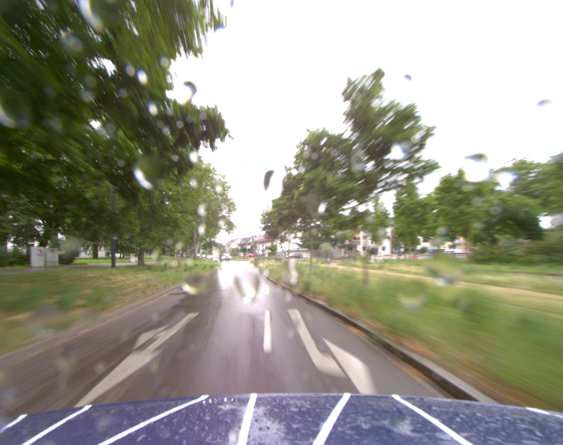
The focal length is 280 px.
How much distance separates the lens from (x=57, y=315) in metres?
6.10

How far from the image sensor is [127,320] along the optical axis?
6859mm

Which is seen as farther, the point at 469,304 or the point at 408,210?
the point at 408,210

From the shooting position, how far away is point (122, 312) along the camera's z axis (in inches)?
287

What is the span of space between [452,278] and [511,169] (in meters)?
22.4

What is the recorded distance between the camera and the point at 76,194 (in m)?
11.0

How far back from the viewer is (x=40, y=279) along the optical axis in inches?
394

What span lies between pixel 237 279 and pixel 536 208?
26988mm

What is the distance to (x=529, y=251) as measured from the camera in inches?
1054

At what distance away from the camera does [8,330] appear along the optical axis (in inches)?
188

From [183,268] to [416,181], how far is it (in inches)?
819

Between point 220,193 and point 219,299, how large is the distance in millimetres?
43367

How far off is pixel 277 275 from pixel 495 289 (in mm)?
10260

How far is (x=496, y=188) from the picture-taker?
94.6 feet

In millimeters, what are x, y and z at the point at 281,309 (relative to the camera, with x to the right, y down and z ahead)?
(-42, 2592, 8005)

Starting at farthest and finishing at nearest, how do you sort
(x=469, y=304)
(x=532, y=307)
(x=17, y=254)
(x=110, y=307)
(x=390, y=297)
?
(x=17, y=254) > (x=532, y=307) > (x=110, y=307) > (x=390, y=297) > (x=469, y=304)

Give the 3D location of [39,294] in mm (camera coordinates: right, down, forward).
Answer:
(-6509, 1913, 6570)

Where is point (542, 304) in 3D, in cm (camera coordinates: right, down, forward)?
(744, 243, 857)

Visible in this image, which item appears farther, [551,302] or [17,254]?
[17,254]

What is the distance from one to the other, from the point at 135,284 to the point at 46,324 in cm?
641

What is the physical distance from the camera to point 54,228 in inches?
904

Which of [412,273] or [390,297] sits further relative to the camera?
[412,273]

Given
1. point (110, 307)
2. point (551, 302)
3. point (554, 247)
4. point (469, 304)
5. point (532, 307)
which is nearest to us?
point (469, 304)
